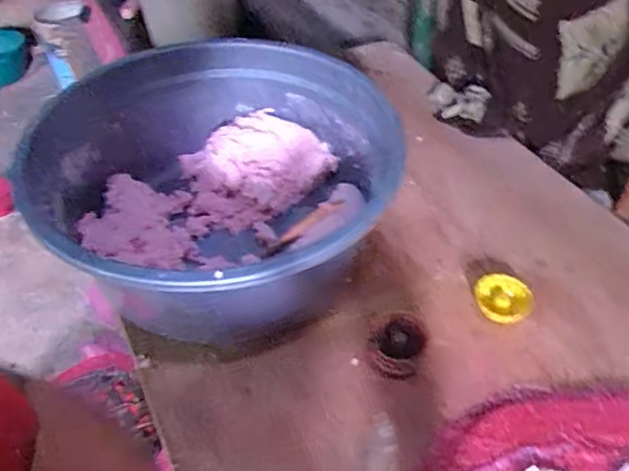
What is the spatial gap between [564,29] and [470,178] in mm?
237

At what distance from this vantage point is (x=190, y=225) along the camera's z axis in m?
0.738

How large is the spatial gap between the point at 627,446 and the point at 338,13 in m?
1.342

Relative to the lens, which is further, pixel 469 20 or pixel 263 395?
pixel 469 20

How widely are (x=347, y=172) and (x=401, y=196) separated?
10.8 centimetres

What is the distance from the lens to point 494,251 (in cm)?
74.1

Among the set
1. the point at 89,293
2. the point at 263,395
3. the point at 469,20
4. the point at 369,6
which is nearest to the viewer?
the point at 263,395

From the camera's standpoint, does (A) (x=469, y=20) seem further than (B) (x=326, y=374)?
Yes

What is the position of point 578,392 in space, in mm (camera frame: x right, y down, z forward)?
(273, 163, 576)

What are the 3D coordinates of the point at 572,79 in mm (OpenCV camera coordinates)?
(364, -220, 785)

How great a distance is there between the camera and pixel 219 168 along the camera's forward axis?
76.9 cm

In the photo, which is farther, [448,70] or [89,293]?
[89,293]

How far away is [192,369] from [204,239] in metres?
0.192

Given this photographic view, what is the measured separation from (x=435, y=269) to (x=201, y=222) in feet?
1.022

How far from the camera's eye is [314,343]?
0.625m

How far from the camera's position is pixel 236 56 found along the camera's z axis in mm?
740

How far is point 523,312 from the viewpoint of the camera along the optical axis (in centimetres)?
63.9

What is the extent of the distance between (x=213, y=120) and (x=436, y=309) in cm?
41.2

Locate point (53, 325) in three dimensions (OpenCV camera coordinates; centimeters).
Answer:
(-85.8, 29.5, 182.9)

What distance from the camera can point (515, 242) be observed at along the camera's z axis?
74.7cm

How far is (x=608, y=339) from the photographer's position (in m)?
0.634

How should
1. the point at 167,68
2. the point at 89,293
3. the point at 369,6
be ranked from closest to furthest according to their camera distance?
the point at 167,68 → the point at 369,6 → the point at 89,293

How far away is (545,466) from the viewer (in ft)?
1.679
